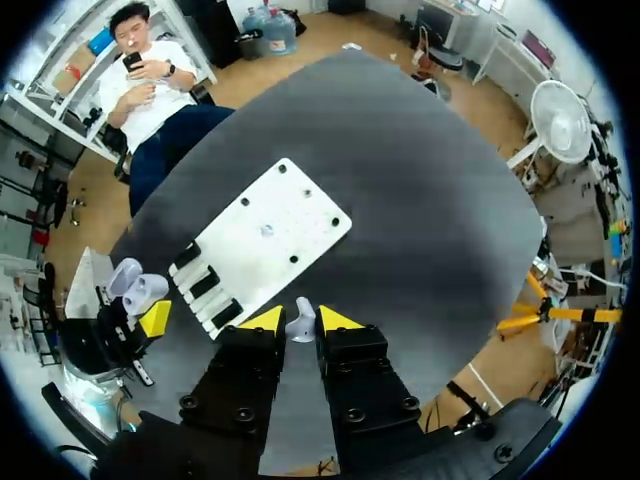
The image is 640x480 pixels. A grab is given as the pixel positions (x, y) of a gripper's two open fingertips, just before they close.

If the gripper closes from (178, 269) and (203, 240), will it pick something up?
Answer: Yes

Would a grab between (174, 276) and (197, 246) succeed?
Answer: No

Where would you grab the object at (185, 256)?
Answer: [[185, 247], [197, 266]]

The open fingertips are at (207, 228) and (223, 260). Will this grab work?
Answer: No

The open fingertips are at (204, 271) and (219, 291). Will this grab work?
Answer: Yes

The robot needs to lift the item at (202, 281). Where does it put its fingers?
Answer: [[203, 273], [217, 293]]

